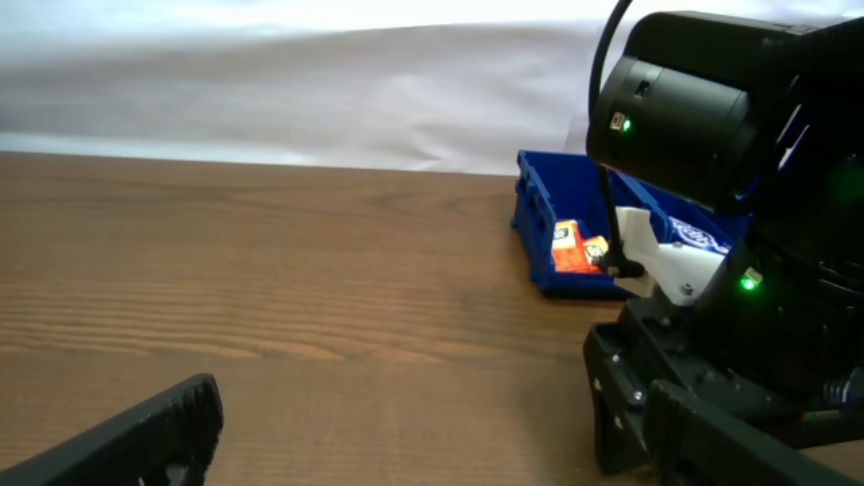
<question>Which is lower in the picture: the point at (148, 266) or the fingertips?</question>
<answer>the fingertips</answer>
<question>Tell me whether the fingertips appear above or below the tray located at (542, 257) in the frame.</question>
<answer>below</answer>
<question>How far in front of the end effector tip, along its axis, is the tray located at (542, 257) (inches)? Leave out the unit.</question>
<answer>10.9</answer>
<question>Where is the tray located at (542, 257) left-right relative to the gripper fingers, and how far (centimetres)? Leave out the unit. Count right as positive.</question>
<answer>8.8</answer>
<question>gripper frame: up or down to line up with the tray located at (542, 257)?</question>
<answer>down</answer>
